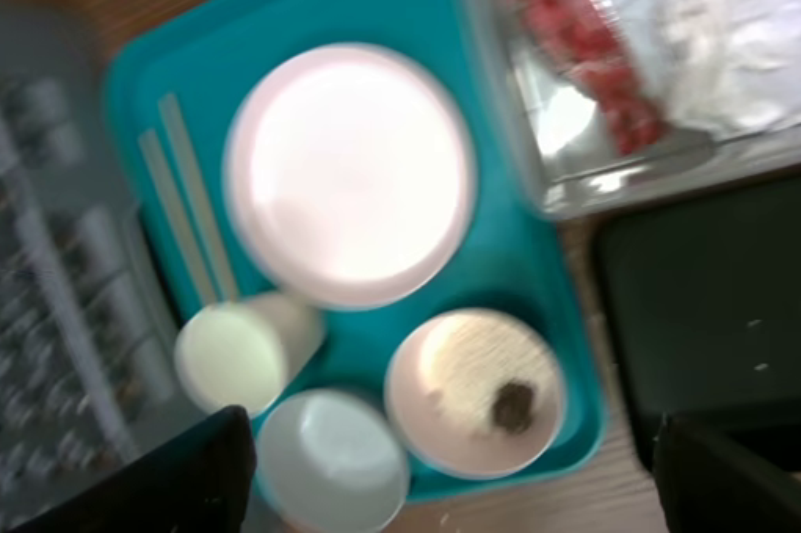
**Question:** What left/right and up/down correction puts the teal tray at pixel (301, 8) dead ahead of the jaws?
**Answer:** Left: 11.2 cm, then up: 7.8 cm.

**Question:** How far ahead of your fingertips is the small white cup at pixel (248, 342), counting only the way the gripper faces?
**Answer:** Around 20.0 cm.

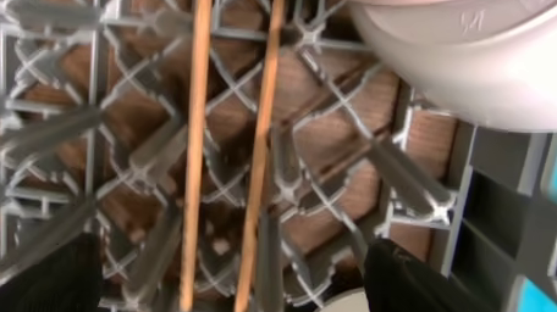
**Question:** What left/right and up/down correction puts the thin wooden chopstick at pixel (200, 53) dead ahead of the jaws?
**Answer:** Left: 1.5 cm, then up: 2.0 cm.

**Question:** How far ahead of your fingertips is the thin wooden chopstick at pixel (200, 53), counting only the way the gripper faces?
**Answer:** Around 9.7 cm.

